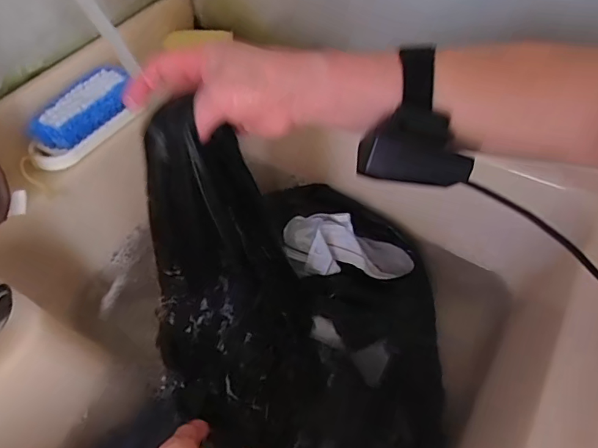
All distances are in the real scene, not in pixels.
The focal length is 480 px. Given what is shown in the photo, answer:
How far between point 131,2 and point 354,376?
534 mm

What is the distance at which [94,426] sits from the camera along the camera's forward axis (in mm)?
458

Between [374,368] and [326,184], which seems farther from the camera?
[326,184]

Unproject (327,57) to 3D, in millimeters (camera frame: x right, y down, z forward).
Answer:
(19, -112, 325)

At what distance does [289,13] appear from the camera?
612 mm

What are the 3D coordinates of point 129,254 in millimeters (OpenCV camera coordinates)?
(-204, 37, 571)

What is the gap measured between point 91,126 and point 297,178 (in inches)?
10.68

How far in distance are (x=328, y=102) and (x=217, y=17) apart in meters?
0.418

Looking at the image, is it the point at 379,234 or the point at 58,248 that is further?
the point at 379,234

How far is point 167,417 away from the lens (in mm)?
438

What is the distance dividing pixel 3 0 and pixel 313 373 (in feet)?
1.547

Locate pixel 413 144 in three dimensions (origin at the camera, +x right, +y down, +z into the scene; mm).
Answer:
(72, -50, 304)

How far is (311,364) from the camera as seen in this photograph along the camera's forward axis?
1.611ft

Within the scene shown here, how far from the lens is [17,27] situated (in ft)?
1.570

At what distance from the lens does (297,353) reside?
48.4cm

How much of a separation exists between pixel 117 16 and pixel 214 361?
1.474ft

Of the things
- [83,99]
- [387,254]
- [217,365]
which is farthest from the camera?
[387,254]

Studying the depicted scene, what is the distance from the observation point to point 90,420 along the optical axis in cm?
45.5

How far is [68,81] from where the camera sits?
0.547 metres

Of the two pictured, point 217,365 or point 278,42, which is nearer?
point 217,365

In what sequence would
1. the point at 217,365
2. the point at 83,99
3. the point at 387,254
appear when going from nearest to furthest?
the point at 217,365
the point at 83,99
the point at 387,254

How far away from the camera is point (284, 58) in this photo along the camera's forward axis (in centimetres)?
32.8

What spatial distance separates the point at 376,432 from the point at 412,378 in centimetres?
6.8
